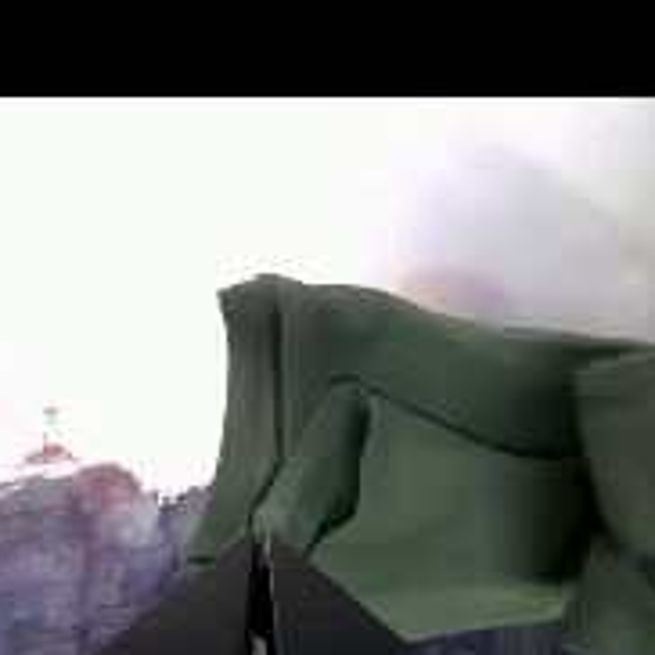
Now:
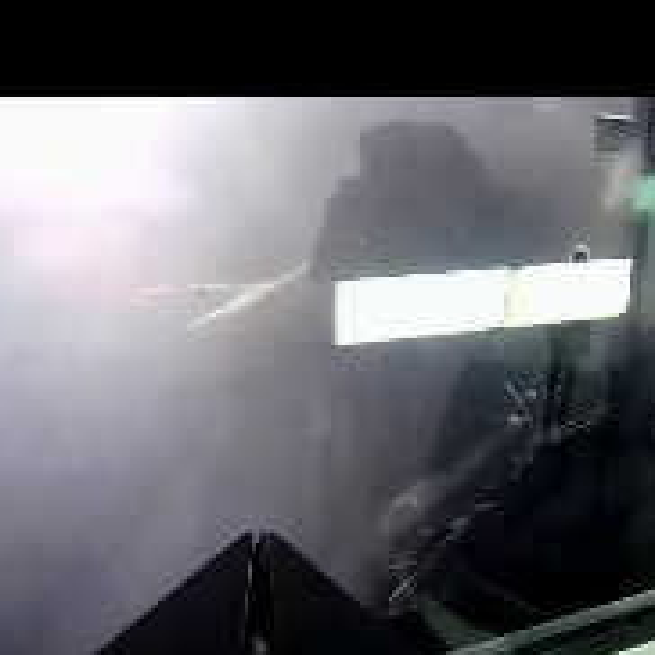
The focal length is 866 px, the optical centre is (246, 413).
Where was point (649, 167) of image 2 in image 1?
out of view
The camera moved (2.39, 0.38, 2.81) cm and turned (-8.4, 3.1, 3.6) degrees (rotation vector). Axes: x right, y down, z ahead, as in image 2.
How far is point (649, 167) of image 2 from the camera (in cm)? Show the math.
Match in image 1: out of view, so can't triangulate
Depth ≈ 58.0 cm
